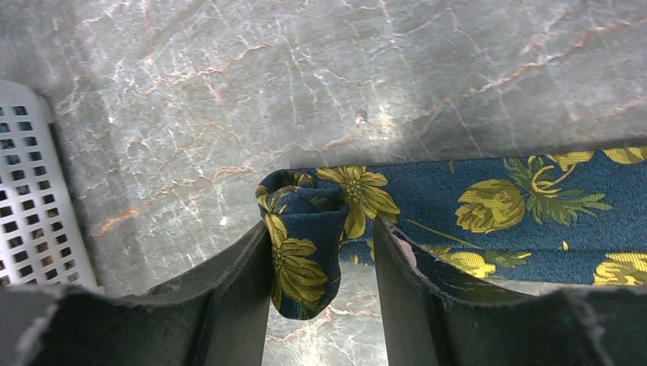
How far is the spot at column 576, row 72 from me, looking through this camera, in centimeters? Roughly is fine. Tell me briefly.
11cm or so.
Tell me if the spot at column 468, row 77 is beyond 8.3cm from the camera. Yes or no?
yes
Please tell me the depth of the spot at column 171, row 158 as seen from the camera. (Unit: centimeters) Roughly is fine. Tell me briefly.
Looks like 20cm.
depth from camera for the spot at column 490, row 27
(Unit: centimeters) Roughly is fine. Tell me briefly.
I'd say 12cm.
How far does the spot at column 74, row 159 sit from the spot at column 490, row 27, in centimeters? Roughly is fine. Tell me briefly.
Around 29cm.
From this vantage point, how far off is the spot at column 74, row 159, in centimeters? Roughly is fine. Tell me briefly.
The spot at column 74, row 159 sits about 25cm away.
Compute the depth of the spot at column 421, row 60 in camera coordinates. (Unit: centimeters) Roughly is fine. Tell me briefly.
About 13cm from the camera.
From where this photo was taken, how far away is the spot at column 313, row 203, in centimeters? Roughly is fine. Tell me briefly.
13cm.
